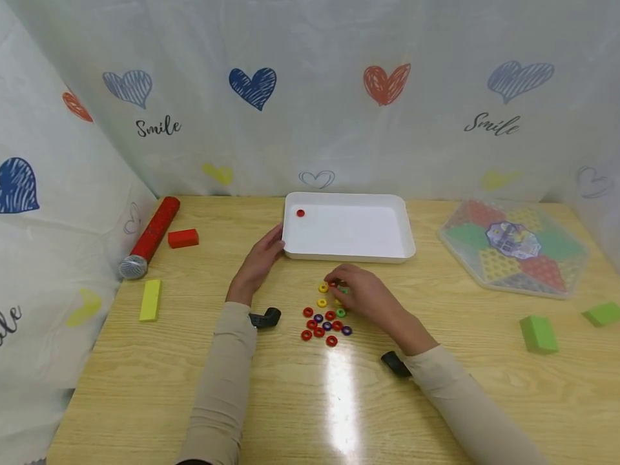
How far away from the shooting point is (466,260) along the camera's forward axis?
65.1 centimetres

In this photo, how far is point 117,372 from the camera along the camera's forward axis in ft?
1.55

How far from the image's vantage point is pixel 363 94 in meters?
0.50

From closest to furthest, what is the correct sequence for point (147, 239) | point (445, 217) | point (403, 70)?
1. point (403, 70)
2. point (147, 239)
3. point (445, 217)

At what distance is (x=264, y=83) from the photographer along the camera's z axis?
469mm

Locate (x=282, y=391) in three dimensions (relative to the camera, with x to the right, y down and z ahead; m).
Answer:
(-0.045, 0.285, 0.483)

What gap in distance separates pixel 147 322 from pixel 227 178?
382 millimetres

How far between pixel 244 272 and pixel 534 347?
51.4cm

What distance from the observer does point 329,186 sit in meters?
0.72

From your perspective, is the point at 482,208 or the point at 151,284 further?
the point at 482,208

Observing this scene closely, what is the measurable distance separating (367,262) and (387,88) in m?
0.36

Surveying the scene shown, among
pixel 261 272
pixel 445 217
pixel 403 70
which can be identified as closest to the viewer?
pixel 403 70

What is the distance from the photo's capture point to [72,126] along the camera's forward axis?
41.7 cm

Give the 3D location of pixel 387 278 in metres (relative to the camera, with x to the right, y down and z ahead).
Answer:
(0.154, 0.101, 0.619)

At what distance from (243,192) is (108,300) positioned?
39.4 cm

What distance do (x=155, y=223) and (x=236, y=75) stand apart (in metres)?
0.38

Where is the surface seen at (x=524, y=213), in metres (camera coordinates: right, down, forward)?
(0.488, -0.049, 0.740)

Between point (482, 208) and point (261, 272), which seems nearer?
point (261, 272)

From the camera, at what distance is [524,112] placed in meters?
0.55

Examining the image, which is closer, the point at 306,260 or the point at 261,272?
the point at 261,272

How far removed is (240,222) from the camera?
695mm

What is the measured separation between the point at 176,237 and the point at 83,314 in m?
0.23

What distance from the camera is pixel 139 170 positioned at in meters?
0.65
